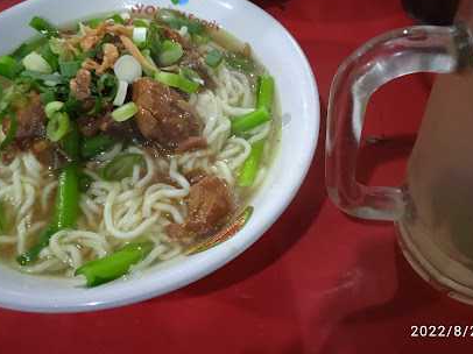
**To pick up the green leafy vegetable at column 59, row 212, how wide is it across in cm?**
1.4 centimeters

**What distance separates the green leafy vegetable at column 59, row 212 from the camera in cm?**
46.7 centimeters

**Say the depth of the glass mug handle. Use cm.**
35.4 centimeters

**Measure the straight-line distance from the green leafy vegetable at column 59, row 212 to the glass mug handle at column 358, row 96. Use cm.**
20.1 centimeters

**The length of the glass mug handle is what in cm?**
8.4 centimeters

